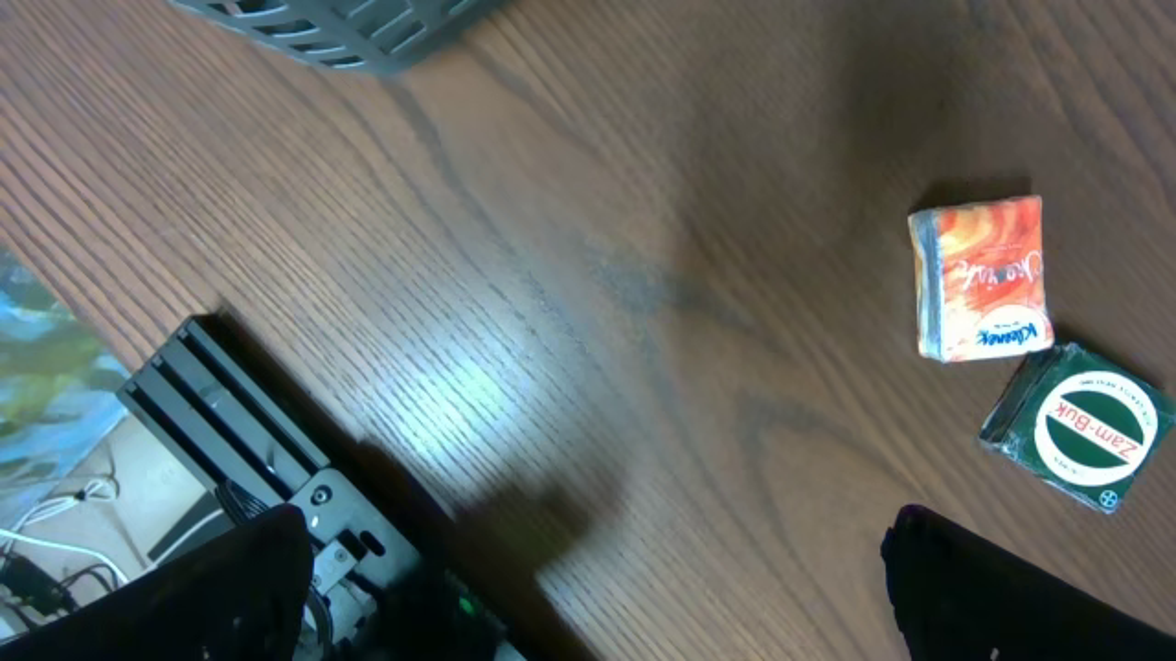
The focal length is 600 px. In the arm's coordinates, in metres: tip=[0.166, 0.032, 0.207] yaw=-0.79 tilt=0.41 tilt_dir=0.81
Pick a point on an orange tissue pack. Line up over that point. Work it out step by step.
Orange tissue pack: pixel (978, 239)
Going straight down, the gripper lands at: (595, 375)
Gap right in the picture ≈ 0.175 m
Gap up in the picture ≈ 0.069 m
Picture right, in the arm's axes = (cos(yaw), sin(yaw)) = (cos(-0.79), sin(-0.79)) = (0.704, -0.710)
Picture up, in the arm's axes = (-sin(yaw), cos(yaw)) = (0.710, 0.704)
Move = gap right × picture right + gap up × picture up = 0.175 × (0.704, -0.710) + 0.069 × (0.710, 0.704) = (0.172, -0.076) m
New position = tip + move = (0.166, 0.032) + (0.172, -0.076) = (0.338, -0.044) m
Length of the move = √(0.172² + (-0.076)²) = 0.188 m
Lined up before moving (within 0.02 m)? 0.188 ≥ 0.02, so no
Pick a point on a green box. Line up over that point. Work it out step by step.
Green box: pixel (1079, 421)
Going straight down, the gripper lands at: (595, 375)
Gap right in the picture ≈ 0.231 m
Gap up in the picture ≈ -0.017 m
Picture right, in the arm's axes = (cos(yaw), sin(yaw)) = (cos(-0.79), sin(-0.79)) = (0.704, -0.710)
Picture up, in the arm's axes = (-sin(yaw), cos(yaw)) = (0.710, 0.704)
Move = gap right × picture right + gap up × picture up = 0.231 × (0.704, -0.710) + (-0.017) × (0.710, 0.704) = (0.151, -0.176) m
New position = tip + move = (0.166, 0.032) + (0.151, -0.176) = (0.317, -0.144) m
Length of the move = √(0.151² + (-0.176)²) = 0.232 m
Lined up before moving (within 0.02 m)? 0.232 ≥ 0.02, so no
